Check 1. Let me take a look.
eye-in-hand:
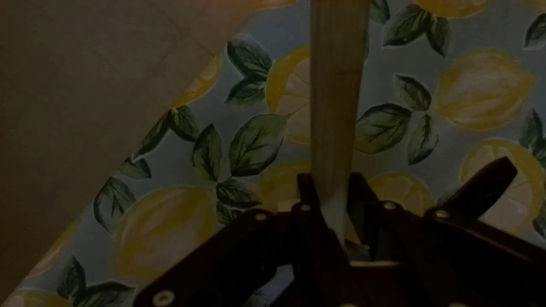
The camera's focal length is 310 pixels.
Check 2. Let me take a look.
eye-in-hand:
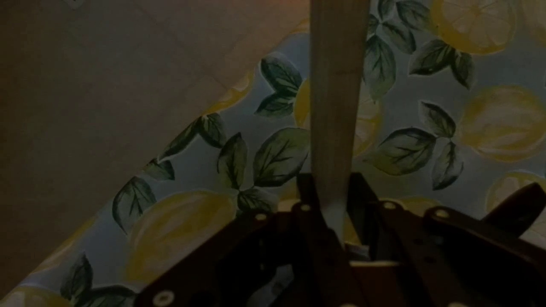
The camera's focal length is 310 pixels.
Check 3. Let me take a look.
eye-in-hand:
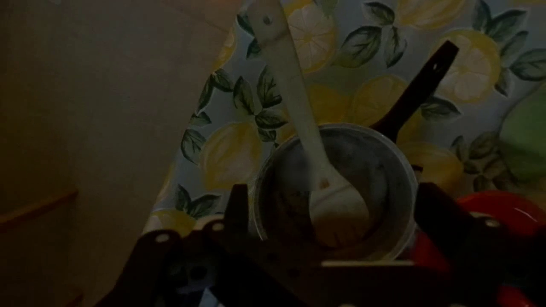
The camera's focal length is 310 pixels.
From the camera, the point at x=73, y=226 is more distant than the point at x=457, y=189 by 87.7 centimetres.
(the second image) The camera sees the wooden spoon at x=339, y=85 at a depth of 12.5 centimetres.
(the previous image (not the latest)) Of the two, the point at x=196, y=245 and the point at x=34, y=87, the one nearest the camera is the point at x=196, y=245.
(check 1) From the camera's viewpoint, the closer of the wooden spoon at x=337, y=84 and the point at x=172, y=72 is the wooden spoon at x=337, y=84.
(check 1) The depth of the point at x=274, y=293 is 25.3 centimetres.
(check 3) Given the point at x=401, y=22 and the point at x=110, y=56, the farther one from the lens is the point at x=110, y=56.
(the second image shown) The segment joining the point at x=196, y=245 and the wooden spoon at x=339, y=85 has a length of 17.7 centimetres.
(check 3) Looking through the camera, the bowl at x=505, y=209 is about 30.9 centimetres away.
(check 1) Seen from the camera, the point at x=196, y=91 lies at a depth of 25.3 centimetres.
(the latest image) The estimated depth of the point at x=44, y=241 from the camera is 125.2 centimetres.
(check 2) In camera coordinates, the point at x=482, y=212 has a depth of 25.6 centimetres.
